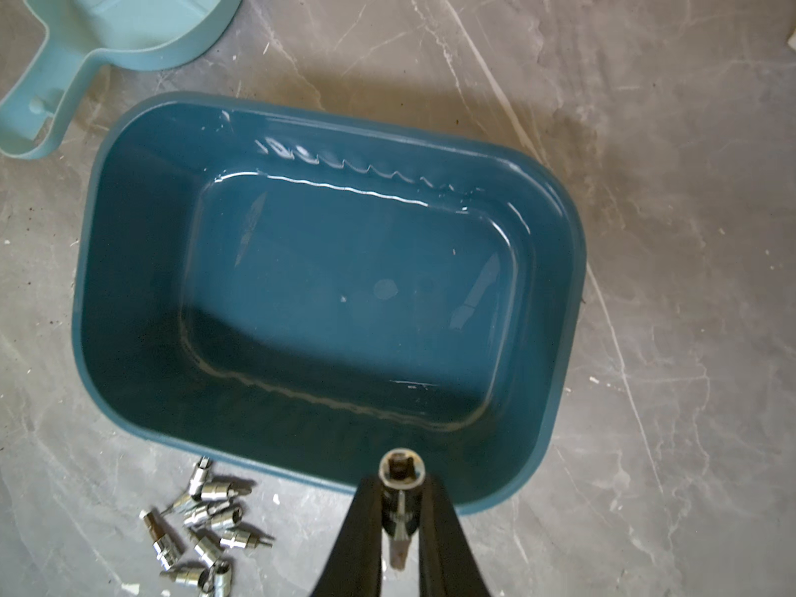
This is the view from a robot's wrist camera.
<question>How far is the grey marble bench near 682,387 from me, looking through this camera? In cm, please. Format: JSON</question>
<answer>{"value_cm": 21.4}</answer>
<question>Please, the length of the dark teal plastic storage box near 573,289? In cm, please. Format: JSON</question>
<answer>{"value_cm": 25.3}</answer>
